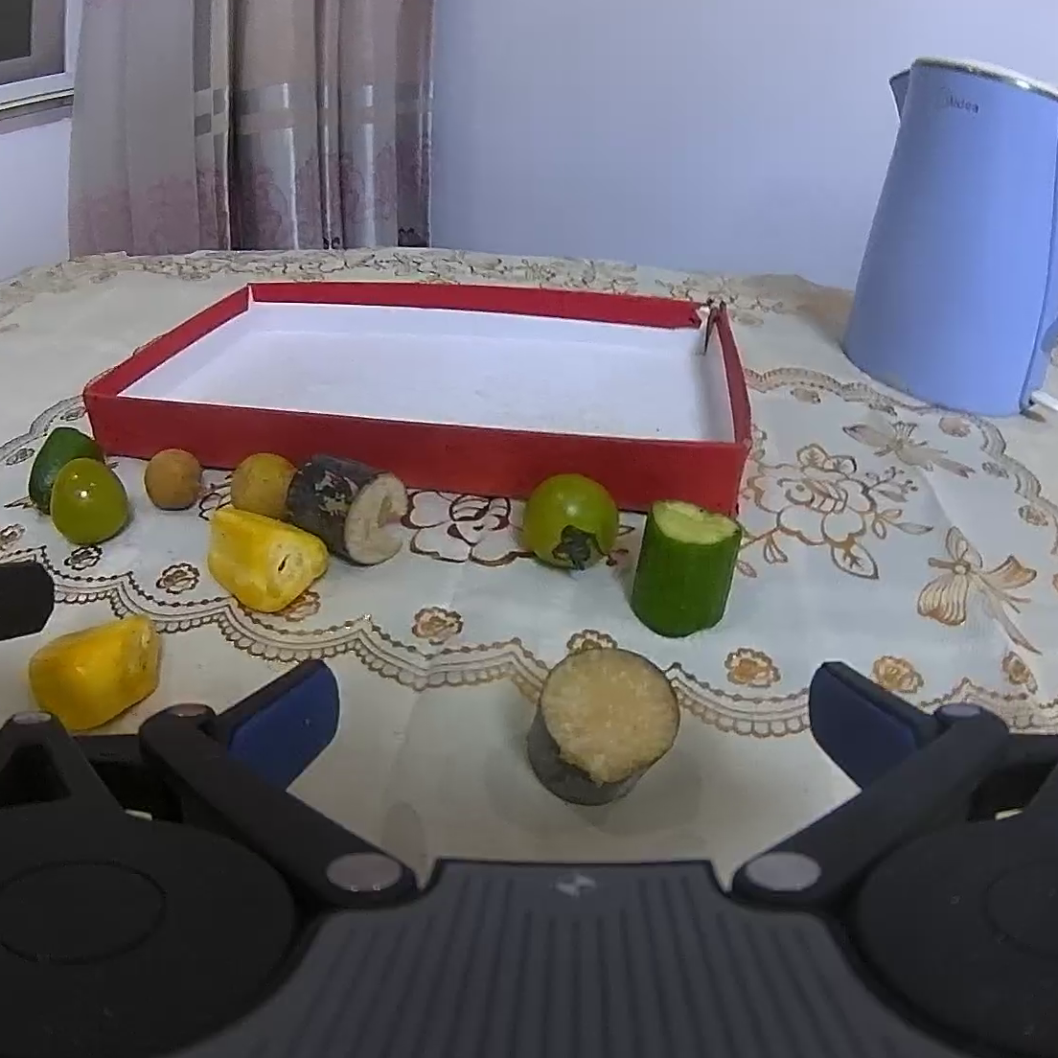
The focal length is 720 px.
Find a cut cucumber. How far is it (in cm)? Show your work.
Pixel: (682, 580)
Endpoints: (638, 560), (731, 581)
Apparent size = √((731 - 638)² + (581 - 560)²) = 95 px
Actual size ≈ 3.2 cm
Distance from the camera = focal length · actual size / apparent size = 720 · 3.2 / 95 = 24.3 cm
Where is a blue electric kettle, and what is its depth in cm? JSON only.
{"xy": [959, 311], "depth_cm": 40.2}
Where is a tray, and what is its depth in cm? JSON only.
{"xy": [480, 389], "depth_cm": 38.3}
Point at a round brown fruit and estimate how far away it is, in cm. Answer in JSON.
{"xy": [172, 480], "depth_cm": 26.8}
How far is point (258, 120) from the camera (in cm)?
84.5
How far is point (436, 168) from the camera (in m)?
1.290
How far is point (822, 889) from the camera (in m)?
0.054
